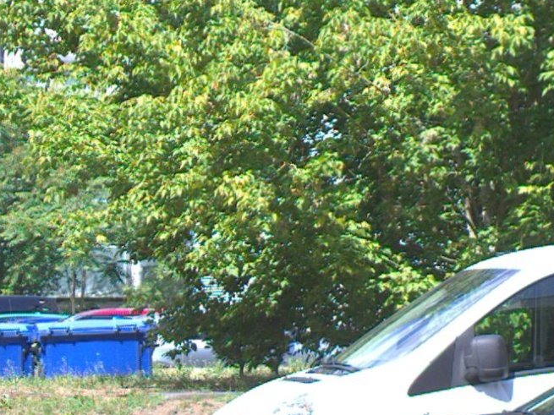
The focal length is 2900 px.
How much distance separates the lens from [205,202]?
80.2ft

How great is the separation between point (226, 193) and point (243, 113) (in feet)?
2.98

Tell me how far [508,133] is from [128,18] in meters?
5.23

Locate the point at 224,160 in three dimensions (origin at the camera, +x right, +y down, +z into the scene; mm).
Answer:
(-428, -383, 23730)

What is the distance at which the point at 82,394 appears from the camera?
27.5m

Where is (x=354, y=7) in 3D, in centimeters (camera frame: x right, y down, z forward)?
(69, -177, 2586)

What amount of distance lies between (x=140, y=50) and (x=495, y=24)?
11.0 feet

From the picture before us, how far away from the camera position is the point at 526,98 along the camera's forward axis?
24289mm

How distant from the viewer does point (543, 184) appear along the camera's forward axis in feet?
83.0

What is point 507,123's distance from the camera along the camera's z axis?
23830 millimetres

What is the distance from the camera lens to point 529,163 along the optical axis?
25.5 m

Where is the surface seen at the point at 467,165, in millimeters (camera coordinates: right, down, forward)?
(1615, -353, 24829)

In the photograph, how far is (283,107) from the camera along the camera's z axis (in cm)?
2316

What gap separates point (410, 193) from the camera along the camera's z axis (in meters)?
26.2

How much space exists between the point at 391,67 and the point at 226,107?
138 centimetres

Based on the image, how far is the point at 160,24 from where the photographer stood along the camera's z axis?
27704 mm
